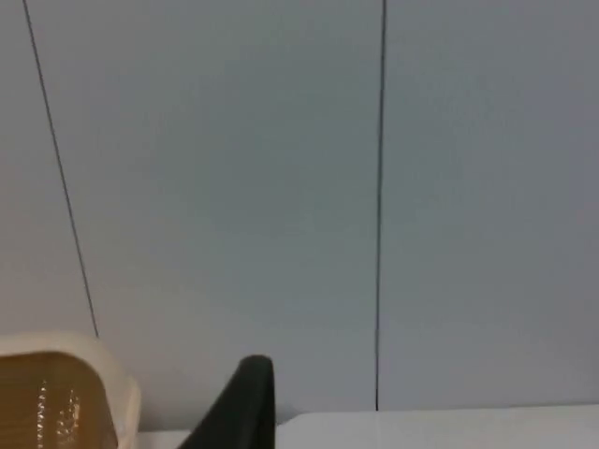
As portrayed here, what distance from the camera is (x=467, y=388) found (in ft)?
2.74

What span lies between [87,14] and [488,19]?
0.42m

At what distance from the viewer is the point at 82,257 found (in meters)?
0.76

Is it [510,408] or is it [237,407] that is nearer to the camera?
[237,407]

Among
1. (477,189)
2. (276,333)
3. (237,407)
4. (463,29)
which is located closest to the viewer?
(237,407)

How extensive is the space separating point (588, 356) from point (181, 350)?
573 millimetres

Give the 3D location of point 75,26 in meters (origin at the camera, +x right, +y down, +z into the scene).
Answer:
(-0.240, -0.231, 0.619)

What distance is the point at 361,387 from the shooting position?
2.760ft

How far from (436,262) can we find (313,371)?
244mm

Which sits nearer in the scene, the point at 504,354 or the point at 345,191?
the point at 345,191

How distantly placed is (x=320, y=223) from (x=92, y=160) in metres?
0.29

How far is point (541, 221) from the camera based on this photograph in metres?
0.71

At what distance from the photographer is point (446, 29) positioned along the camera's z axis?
0.61 m

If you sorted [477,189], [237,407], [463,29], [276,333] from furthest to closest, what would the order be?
[276,333], [477,189], [463,29], [237,407]

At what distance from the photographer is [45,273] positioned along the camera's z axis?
0.78 metres

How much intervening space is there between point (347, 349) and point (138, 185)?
36.3 cm

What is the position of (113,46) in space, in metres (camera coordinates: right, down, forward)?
(-0.201, -0.213, 0.628)

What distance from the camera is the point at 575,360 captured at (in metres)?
0.81

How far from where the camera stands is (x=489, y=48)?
2.029 ft

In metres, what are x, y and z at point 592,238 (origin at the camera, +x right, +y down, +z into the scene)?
(0.368, -0.002, 0.721)

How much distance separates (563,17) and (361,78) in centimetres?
21.6

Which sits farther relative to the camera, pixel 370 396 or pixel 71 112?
pixel 370 396

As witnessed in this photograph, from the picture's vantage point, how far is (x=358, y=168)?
0.69 metres
